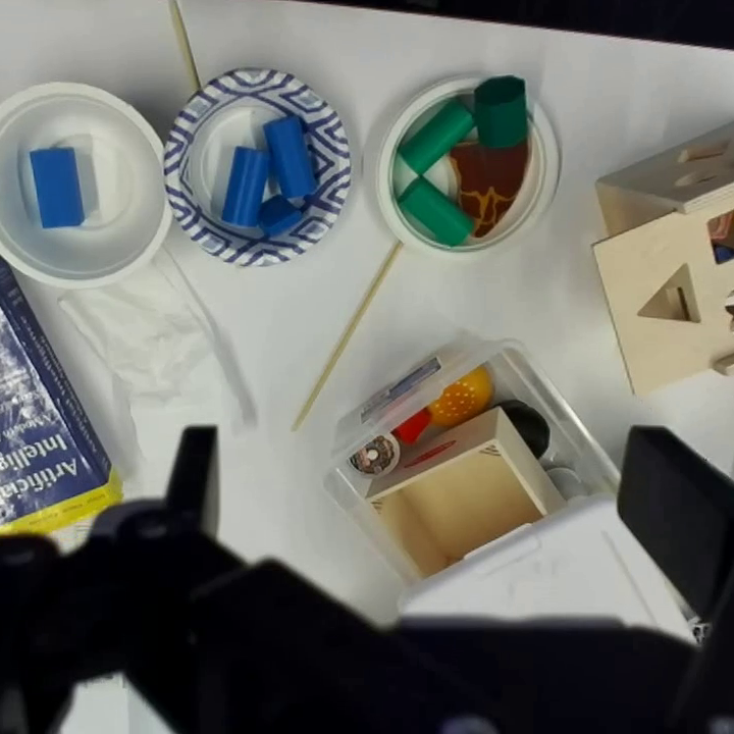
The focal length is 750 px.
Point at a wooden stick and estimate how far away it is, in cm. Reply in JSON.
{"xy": [391, 256], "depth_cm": 66.3}
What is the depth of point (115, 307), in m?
0.663
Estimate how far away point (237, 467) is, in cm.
72.7
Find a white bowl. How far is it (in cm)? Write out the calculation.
Position in the image: (61, 113)
Edge pixels: (54, 82), (80, 287)
Apparent size = √((80 − 54)² + (287 − 82)²) = 207 px
Real size ≈ 15.5 cm
Depth = focal length × real size / apparent size = 750 × 15.5 / 207 = 56.2 cm
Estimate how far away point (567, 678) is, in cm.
8.2
